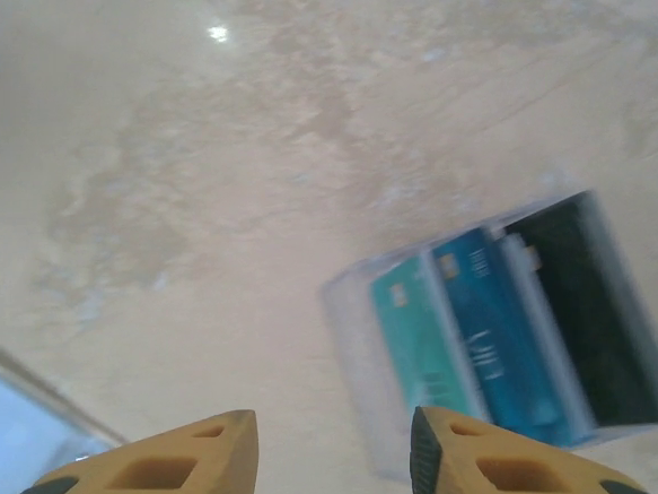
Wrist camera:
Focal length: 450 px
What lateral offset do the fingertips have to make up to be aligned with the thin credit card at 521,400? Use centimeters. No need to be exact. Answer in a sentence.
Relative to the jaws, the side-to-side position of the thin credit card at 521,400 is 8 centimeters right.
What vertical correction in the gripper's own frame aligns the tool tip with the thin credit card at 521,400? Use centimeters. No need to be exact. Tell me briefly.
Go 6 centimeters down.
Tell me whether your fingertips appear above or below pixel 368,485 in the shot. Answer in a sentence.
The fingertips appear above pixel 368,485 in the shot.
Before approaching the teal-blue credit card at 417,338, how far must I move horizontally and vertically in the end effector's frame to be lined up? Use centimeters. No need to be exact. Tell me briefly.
Move 4 centimeters right and 5 centimeters down.
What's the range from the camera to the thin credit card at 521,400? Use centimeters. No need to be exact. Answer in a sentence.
The thin credit card at 521,400 appears at a camera distance of 18 centimeters.
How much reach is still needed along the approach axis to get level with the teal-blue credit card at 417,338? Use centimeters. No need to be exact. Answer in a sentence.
For the fingertips to be even with the teal-blue credit card at 417,338, the arm must advance 10 centimeters.
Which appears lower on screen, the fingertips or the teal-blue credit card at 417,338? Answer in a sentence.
In the camera image, the fingertips appear lower than the teal-blue credit card at 417,338.
